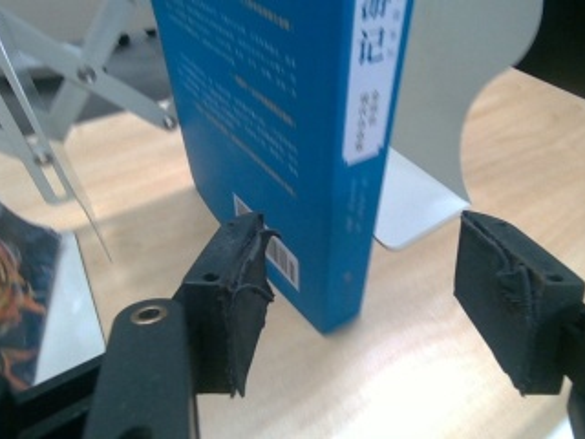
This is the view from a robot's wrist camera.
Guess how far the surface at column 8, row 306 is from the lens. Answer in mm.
219 millimeters.
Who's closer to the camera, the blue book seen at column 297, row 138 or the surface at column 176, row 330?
The surface at column 176, row 330.
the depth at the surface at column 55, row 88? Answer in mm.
1735 millimeters.
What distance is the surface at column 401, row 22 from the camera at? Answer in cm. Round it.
12 centimeters.
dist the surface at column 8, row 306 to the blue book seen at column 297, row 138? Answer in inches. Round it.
7 inches.
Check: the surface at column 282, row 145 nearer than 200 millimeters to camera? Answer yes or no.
Yes.
